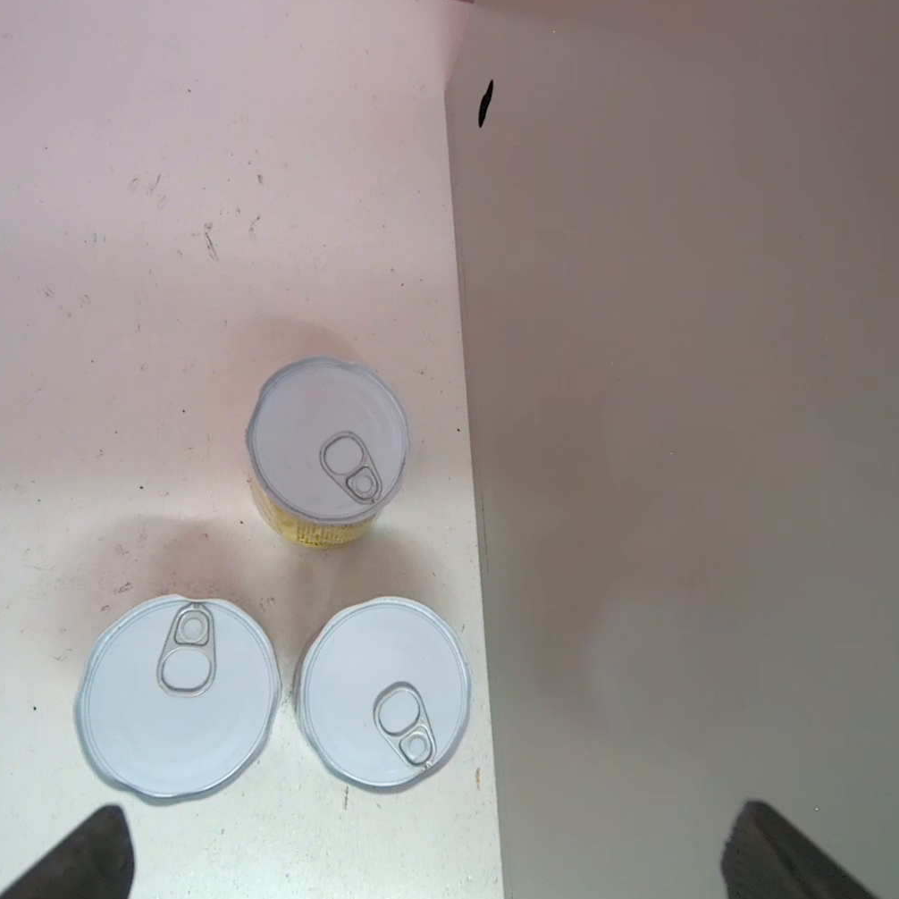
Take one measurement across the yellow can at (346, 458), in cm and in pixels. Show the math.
Physical size ≈ 7.1 cm
Endpoints: (246, 432), (402, 473)
Apparent size = √((402 - 246)² + (473 - 432)²) = 161 px
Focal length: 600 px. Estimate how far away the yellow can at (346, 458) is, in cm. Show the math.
Depth = focal length × physical size / apparent size = 600 × 7.1 / 161 = 26.5 cm
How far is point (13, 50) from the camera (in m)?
0.339
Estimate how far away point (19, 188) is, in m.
0.322
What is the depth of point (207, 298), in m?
0.335
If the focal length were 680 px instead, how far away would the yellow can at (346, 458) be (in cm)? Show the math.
Depth = focal length × physical size / apparent size = 680 × 7.1 / 161 = 30.0 cm
